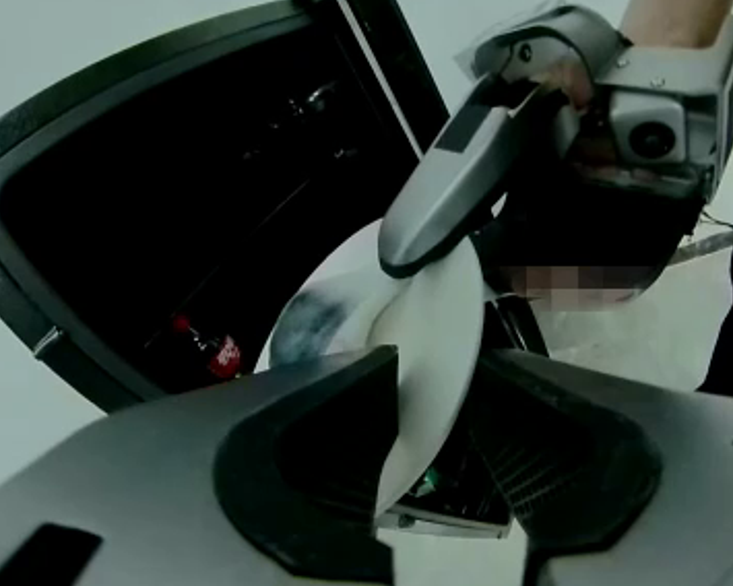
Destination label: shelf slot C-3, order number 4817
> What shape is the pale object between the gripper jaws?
It is a thin, rounded, disc-like shape.
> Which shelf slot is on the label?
Slot C-3
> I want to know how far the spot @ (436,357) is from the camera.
Its depth is about 11.4 centimeters.
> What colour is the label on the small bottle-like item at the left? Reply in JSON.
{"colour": "red"}
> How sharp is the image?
Rather soft and blurry
